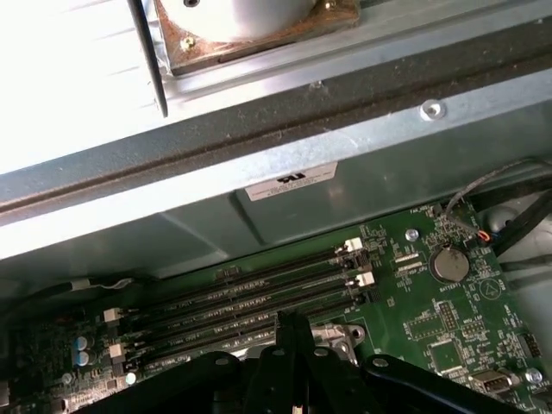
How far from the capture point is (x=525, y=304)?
217mm

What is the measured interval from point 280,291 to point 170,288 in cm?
7.1

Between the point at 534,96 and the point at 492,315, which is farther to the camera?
the point at 492,315

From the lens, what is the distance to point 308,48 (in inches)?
10.63

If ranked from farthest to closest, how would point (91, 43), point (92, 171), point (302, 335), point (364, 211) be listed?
point (91, 43), point (364, 211), point (302, 335), point (92, 171)

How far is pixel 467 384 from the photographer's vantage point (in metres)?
0.195

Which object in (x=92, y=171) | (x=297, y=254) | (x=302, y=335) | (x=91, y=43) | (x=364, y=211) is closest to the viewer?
(x=92, y=171)

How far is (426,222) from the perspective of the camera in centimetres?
21.8

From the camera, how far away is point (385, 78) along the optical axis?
7.4 cm

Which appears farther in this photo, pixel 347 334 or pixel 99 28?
pixel 99 28

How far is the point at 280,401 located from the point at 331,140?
6.0 cm

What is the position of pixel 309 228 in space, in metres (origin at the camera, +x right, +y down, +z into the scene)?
(0.021, 0.009, 0.203)

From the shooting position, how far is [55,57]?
0.296 metres

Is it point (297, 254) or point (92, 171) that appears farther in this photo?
point (297, 254)

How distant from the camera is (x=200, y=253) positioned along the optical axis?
0.664 ft

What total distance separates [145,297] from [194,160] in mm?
172

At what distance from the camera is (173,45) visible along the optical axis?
0.927 feet

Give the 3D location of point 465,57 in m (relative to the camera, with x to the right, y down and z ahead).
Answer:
(0.042, -0.034, 0.074)

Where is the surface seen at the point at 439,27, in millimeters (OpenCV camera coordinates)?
(124, -140, 254)

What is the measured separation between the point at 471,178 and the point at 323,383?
0.501 ft

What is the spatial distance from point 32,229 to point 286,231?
5.27 inches

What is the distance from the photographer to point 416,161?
0.429 feet

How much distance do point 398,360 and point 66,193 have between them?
0.102 m
